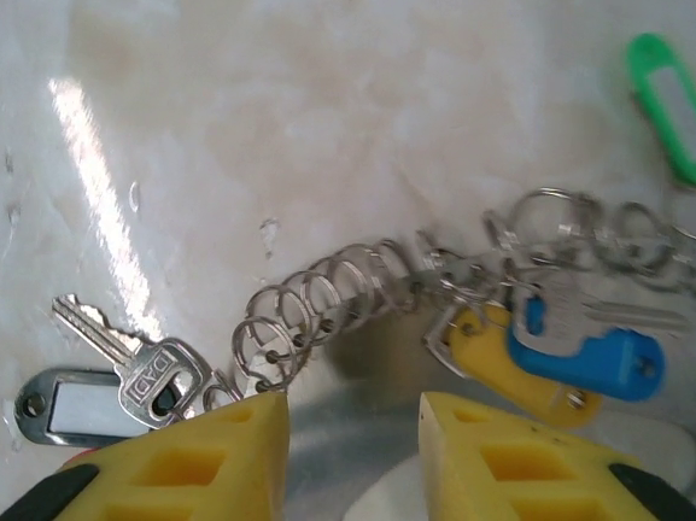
Prompt: Hauling the blue tag near (621,364) over to the yellow tag near (479,349), which side of the blue tag near (621,364) is the trailing side, right or left?
Response: Right.

Prompt: In a horizontally flipped copy of this photo, is the blue tag near (621,364) to the right or left of the yellow tag near (479,349)?
Response: Left.

